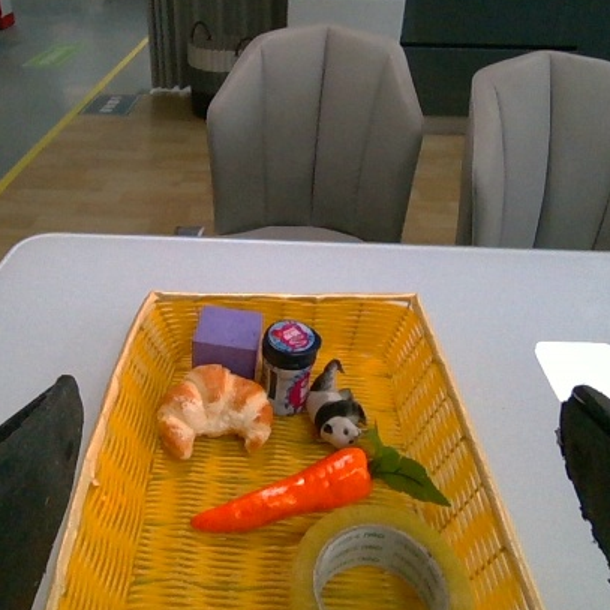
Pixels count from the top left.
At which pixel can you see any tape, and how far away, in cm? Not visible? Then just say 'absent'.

(x=384, y=562), 41 centimetres

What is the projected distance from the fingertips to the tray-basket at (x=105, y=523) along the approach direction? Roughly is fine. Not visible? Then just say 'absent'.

19 centimetres

